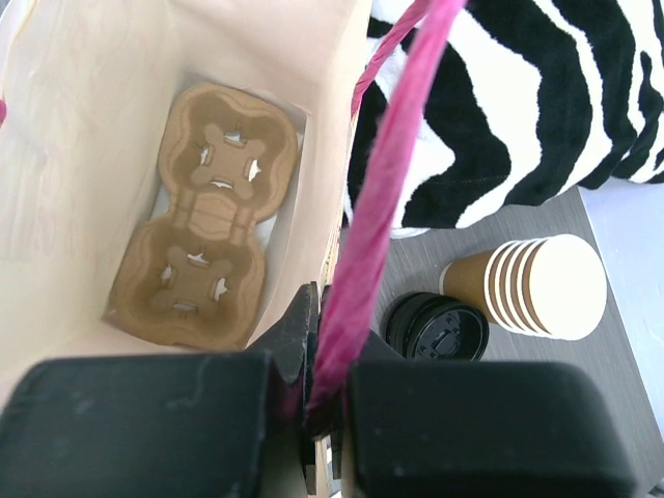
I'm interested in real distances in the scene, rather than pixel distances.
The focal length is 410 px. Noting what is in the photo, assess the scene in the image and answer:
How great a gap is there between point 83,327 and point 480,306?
32.4 centimetres

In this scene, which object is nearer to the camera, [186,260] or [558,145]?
[186,260]

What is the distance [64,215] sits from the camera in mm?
205

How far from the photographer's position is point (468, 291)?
40.0 centimetres

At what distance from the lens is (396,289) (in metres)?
0.438

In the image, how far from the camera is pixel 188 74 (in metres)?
0.301

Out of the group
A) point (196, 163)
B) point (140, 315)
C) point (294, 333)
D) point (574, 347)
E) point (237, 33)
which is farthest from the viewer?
point (574, 347)

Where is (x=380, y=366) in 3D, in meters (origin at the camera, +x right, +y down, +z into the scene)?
(0.005, 0.012, 0.040)

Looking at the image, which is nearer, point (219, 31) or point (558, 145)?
point (219, 31)

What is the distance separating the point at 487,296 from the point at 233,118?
268 millimetres

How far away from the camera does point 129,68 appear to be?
0.226 meters

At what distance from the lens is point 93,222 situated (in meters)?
0.237

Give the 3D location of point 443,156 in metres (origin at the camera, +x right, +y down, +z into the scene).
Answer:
(0.096, -0.080, 0.352)

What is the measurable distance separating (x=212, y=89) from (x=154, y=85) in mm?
54

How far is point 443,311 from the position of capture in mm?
376

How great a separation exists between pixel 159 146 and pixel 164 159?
0.47 inches

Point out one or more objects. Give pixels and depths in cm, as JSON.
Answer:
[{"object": "brown pulp cup carrier", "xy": [203, 217], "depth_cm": 31.0}]

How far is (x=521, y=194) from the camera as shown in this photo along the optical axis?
1.234ft
